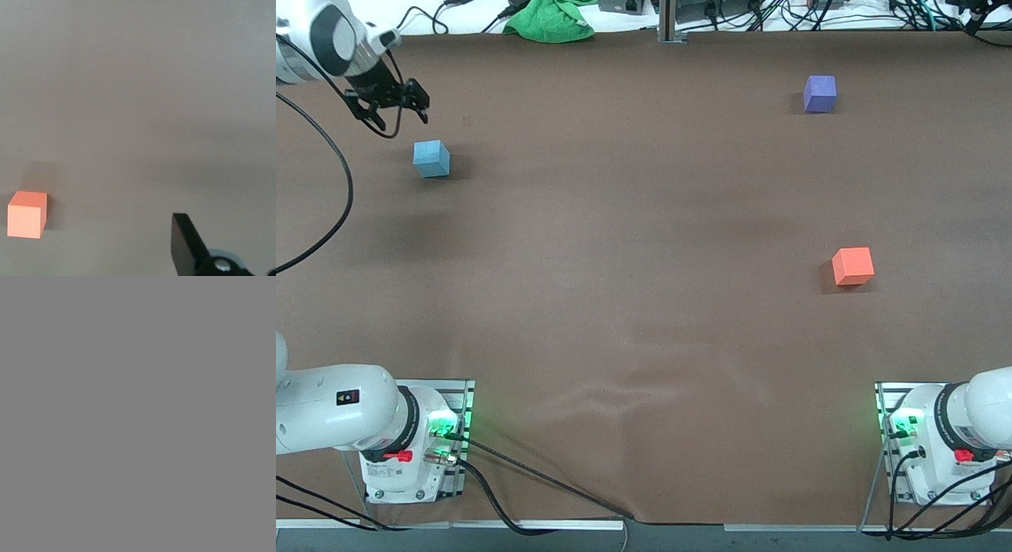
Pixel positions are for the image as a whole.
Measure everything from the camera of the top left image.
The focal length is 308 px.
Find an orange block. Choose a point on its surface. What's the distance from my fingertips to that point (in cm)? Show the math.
Where the fingertips would meet: pixel (84, 218), depth ≈ 16.4 cm
Orange block: pixel (26, 214), depth ≈ 55.4 cm
Forward = object depth − fingertip depth = 55.4 − 16.4 = 39.0 cm
Right of the fingertips ≈ -13.0 cm
Down from the fingertips ≈ 13.5 cm
Total distance = √(forward² + right² + down²) = √(39.0² + (-13.0)² + 13.5²) = 43.3 cm
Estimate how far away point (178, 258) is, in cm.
13.0
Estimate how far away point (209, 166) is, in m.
0.59
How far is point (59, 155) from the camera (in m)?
0.59
